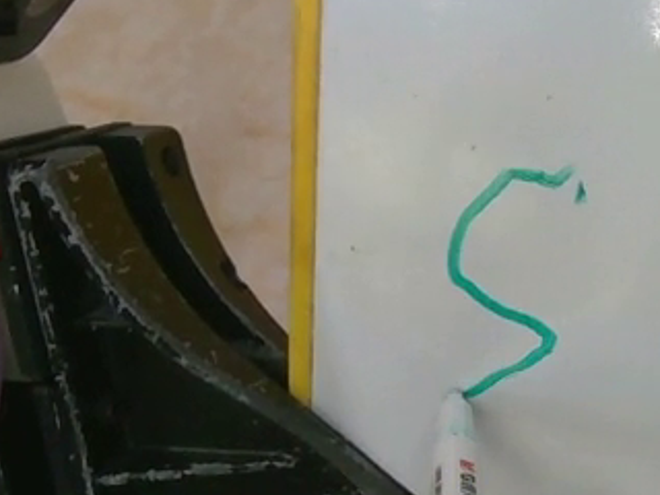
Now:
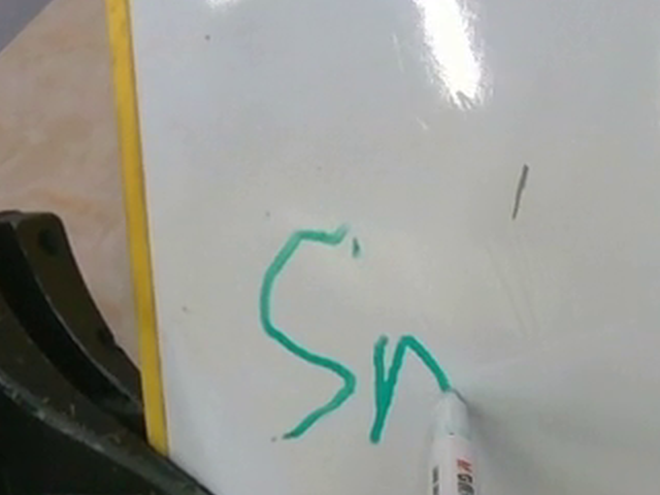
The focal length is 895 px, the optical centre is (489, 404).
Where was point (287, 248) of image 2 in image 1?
[493, 187]
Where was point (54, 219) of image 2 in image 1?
[174, 135]
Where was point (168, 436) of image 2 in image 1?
[313, 387]
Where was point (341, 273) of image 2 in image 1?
[557, 219]
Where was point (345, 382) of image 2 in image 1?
[542, 340]
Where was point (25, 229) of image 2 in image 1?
[150, 146]
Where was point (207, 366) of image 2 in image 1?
[373, 313]
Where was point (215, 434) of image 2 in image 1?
[374, 388]
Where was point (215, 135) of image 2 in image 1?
[419, 50]
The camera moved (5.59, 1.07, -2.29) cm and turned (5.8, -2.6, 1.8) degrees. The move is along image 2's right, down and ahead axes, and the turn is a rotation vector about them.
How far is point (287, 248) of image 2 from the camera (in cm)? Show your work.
Same point in image 1: (493, 187)
Lens distortion: small
With the camera's turn undone = (493, 187) rotated by (-5.8, 2.6, -1.8) degrees = (528, 280)
Parallax in x = 528 - 287 = 241 px
Pixels from centre = 528 - 489 = 39 px
Depth = (focal length * move right - pixels from centre * move ahead) / parallax = (895 * 5.59 - 39 * (-2.29)) / 241 = (5003.05 - (-89.31)) / 241 = 5092.36 / 241 = 21.1 cm
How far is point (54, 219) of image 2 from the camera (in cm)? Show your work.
Same point in image 1: (174, 135)
Lens distortion: small
With the camera's turn undone = (174, 135) rotated by (-5.8, 2.6, -1.8) degrees = (219, 243)
Parallax in x = 219 - 54 = 165 px
Pixels from centre = 219 - 489 = -270 px
Depth = (focal length * move right - pixels from centre * move ahead) / parallax = (895 * 5.59 - (-270) * (-2.29)) / 165 = (5003.05 - 618.3) / 165 = 4384.75 / 165 = 26.6 cm
